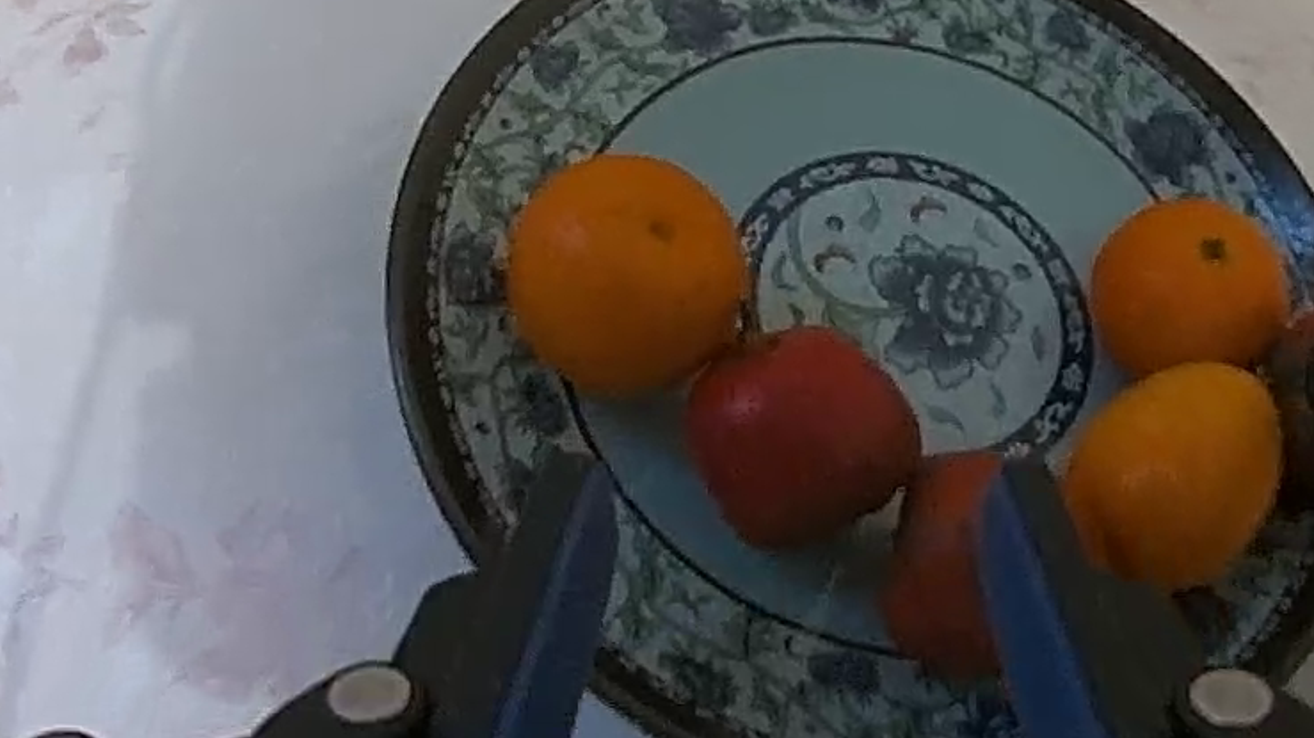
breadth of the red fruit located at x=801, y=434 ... 3.0 cm
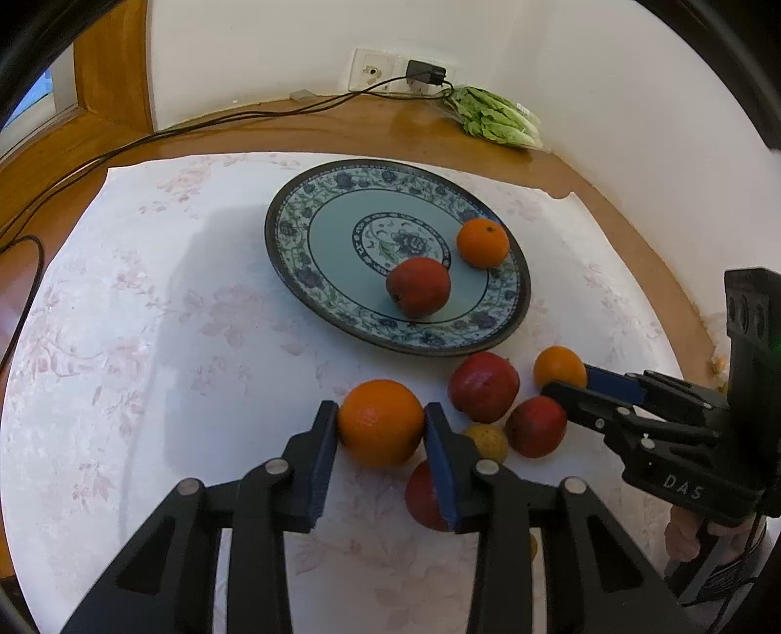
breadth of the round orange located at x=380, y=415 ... 3.2 cm
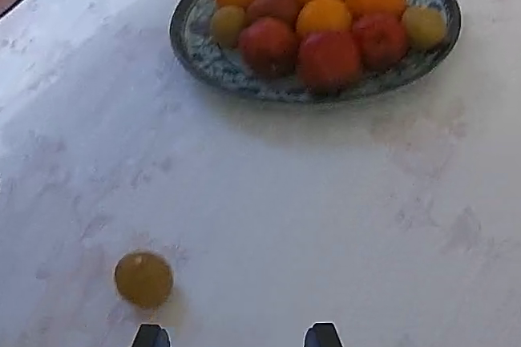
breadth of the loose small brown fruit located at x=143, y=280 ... 2.5 cm
